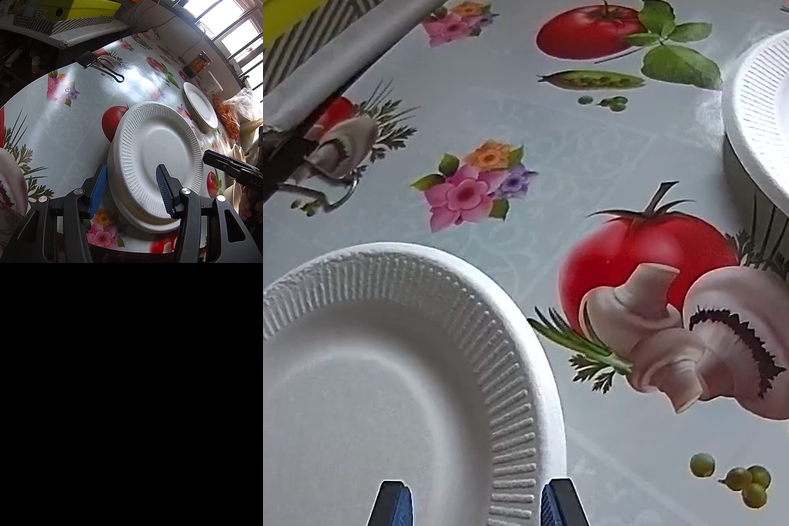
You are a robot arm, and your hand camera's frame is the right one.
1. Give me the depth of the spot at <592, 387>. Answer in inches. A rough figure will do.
Roughly 7 inches from the viewpoint.
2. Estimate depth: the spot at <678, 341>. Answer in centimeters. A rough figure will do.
Maybe 17 centimeters.
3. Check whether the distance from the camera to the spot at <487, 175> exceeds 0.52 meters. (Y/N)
N
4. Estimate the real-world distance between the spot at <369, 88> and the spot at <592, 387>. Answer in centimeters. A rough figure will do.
Roughly 26 centimeters.
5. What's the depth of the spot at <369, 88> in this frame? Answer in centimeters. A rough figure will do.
Its depth is about 33 centimeters.
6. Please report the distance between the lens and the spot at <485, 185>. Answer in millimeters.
Close to 236 millimeters.
